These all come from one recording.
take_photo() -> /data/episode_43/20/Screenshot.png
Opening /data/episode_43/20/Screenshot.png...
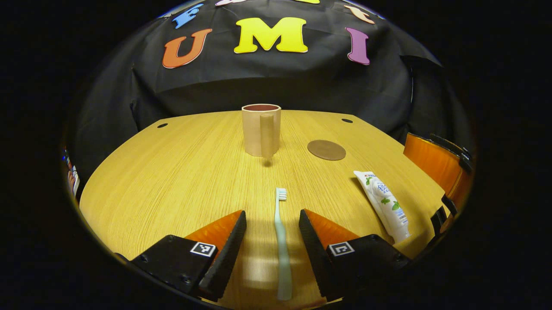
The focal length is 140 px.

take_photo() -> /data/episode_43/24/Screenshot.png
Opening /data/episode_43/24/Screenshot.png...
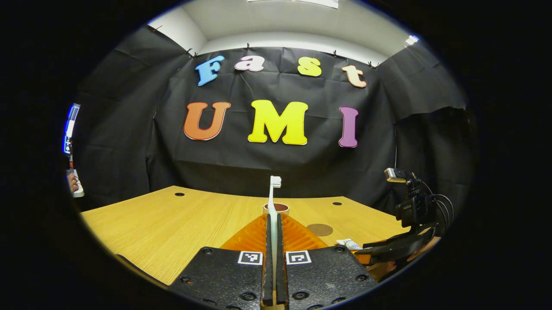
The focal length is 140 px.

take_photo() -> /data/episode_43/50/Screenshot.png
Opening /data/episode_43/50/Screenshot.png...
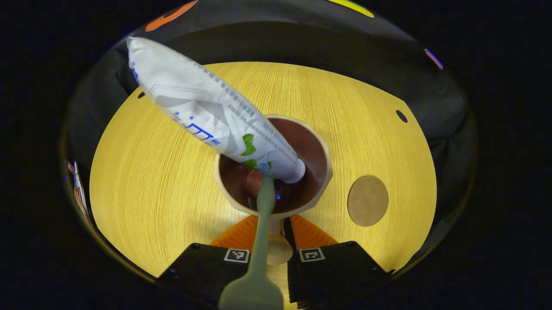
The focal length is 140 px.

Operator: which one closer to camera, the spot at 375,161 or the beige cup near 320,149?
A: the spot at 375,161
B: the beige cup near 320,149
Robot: B
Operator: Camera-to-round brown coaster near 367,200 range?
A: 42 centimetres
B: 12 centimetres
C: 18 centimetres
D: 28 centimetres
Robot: C
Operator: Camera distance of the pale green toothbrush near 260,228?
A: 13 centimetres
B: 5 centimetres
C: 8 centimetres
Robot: C
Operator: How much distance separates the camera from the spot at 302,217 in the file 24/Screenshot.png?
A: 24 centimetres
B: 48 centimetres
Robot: B
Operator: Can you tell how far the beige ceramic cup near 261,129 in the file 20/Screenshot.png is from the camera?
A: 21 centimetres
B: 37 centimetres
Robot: A
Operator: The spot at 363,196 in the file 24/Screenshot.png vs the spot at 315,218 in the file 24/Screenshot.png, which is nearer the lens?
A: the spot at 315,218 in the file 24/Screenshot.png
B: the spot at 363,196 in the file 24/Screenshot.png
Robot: A
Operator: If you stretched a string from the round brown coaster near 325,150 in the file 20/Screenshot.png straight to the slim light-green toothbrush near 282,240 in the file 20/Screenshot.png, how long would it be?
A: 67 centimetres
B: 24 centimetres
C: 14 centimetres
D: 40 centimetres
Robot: B
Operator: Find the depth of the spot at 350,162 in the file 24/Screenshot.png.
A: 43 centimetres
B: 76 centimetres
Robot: B
